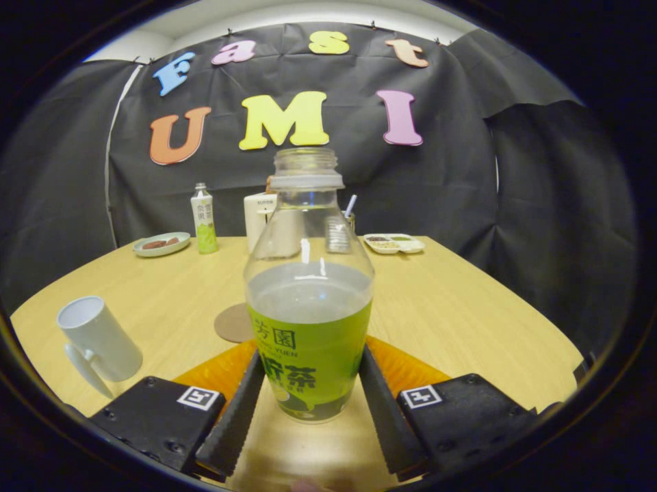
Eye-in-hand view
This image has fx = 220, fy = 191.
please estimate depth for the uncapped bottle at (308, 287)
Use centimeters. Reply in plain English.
The camera sees the uncapped bottle at (308, 287) at a depth of 8.6 cm.
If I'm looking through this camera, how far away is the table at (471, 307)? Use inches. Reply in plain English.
Seen from the camera, the table at (471, 307) lies at a depth of 10.6 in.
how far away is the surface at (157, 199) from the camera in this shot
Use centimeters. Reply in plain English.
Looking through the camera, the surface at (157, 199) is about 72.5 cm away.
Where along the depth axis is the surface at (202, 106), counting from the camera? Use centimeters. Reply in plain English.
The camera is separated from the surface at (202, 106) by 62.6 cm.
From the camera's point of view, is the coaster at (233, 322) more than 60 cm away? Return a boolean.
false
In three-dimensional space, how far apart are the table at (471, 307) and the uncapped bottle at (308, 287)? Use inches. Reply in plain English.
As the crow flies, the table at (471, 307) to the uncapped bottle at (308, 287) is 12.1 in.
